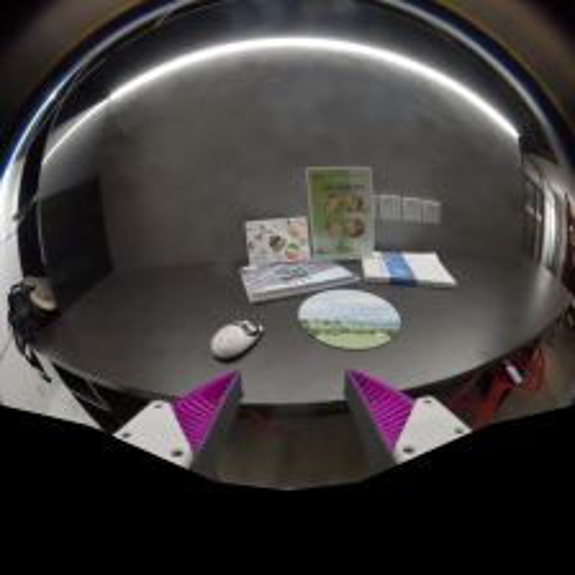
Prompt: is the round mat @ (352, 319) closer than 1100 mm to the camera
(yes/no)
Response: Yes

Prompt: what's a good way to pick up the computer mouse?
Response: grip it gently by its sides

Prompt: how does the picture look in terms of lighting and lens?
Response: it's a fisheye view with dark corners, a bit soft, and a bright strip of light arching over the wall.

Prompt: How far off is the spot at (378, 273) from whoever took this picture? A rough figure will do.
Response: 611 mm

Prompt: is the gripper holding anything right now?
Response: no, its jaws are open and empty.

